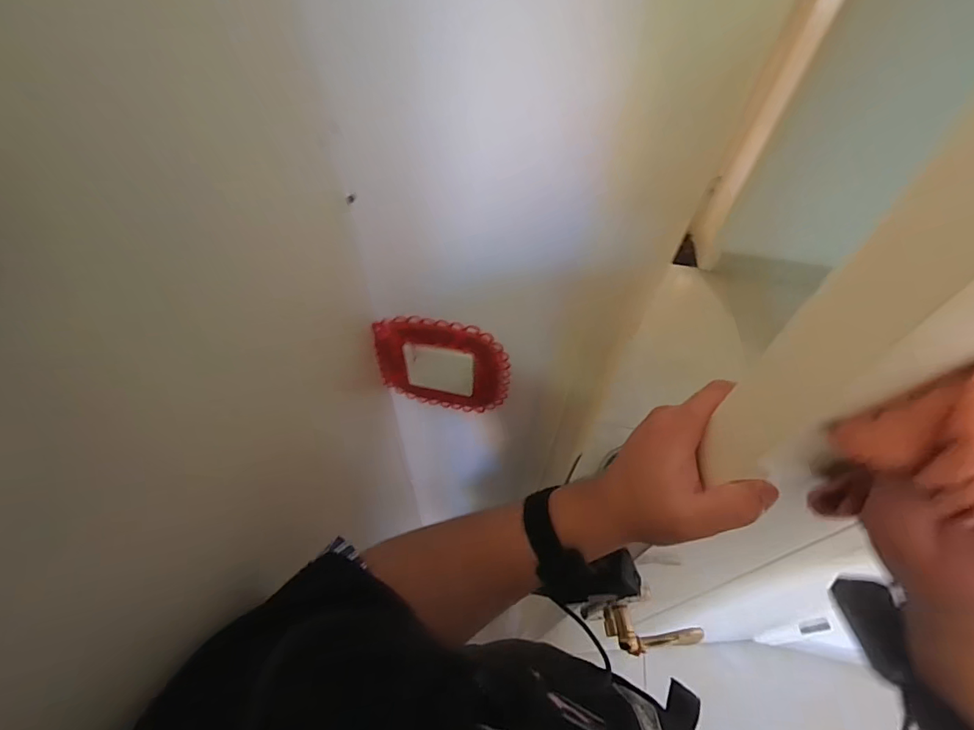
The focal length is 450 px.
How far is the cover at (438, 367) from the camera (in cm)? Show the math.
Opposite edges: (374, 350), (511, 374)
Actual size ~ 17.3 cm
Size in pixels = sqrt((511 - 374)**2 + (374 - 350)**2) = 139 px
Distance = focal length * actual size / size in pixels = 450 * 17.3 / 139 = 56.0 cm
